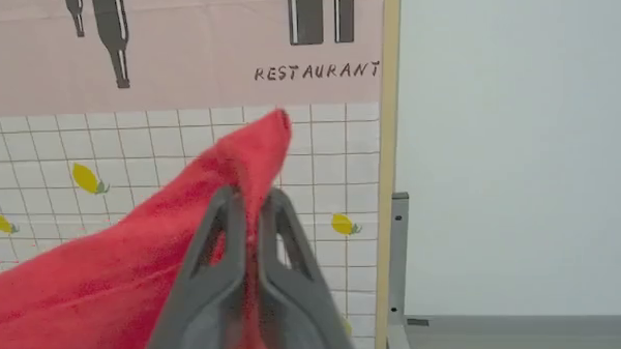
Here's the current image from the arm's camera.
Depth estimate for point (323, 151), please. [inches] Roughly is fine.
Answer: Approximately 30 inches.
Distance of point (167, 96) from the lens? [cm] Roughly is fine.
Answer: Approximately 72 centimetres.
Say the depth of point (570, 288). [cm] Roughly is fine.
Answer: Approximately 107 centimetres.
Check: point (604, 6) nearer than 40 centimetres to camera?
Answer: No.
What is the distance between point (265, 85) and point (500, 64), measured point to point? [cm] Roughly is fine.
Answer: Approximately 41 centimetres.
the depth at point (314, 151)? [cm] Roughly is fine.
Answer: Approximately 76 centimetres.
